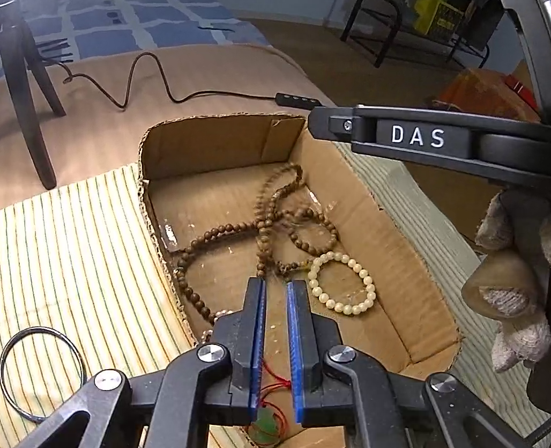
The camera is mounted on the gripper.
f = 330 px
Of the two, the cardboard box at 408,253 and the green pendant at 266,425, the one nearest the camera is the green pendant.
The striped cloth at 69,242 appears at a camera distance of 22.6 centimeters.
The depth at the spot at pixel 494,1 is 146.1 centimeters.
In this image, the depth of the spot at pixel 189,81 is roughly 41.1 centimeters.
In this image, the depth of the spot at pixel 186,399 is roughly 6.2 centimeters.
The distance from the camera to the spot at pixel 326,181 is 30.6 centimeters.
In this photo, of the spot at pixel 441,352 and the spot at pixel 74,41, the one closer to the camera is the spot at pixel 441,352.
The picture puts the spot at pixel 329,13 at a depth of 174.5 centimeters.
